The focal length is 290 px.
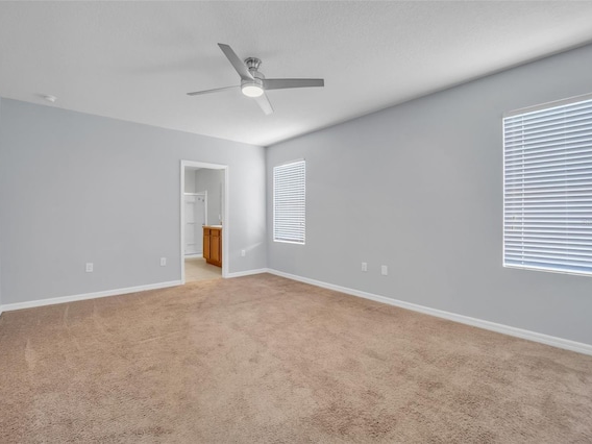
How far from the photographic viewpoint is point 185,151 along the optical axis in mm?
4832

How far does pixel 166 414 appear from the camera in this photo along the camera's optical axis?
1679 mm

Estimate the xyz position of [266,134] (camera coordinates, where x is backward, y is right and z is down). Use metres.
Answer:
(-5.05, -0.52, -1.52)

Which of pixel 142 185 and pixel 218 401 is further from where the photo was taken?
pixel 142 185

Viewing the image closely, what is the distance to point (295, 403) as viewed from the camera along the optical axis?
180 centimetres

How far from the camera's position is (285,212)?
5.58 meters

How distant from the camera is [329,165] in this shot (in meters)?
4.66

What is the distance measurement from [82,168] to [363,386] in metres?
4.34

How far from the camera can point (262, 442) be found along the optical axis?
4.88ft

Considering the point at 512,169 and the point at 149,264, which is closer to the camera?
the point at 512,169

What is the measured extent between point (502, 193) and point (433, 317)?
59.9 inches

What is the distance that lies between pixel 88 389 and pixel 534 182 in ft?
13.1

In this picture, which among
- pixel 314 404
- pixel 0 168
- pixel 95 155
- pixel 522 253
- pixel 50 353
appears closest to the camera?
pixel 314 404

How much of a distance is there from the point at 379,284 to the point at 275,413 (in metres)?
2.62

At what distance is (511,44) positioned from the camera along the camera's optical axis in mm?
2480

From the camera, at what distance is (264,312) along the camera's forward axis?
11.5ft

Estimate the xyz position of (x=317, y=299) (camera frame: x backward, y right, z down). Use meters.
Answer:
(-4.05, 0.29, 1.08)

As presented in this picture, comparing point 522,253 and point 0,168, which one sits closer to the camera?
point 522,253

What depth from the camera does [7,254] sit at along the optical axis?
342 cm

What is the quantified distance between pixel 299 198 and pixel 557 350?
375 cm

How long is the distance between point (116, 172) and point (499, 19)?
4.66m

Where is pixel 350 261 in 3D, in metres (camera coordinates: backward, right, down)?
(-4.35, 0.81, 0.58)

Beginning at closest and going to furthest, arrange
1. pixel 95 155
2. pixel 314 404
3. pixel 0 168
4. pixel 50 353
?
pixel 314 404
pixel 50 353
pixel 0 168
pixel 95 155
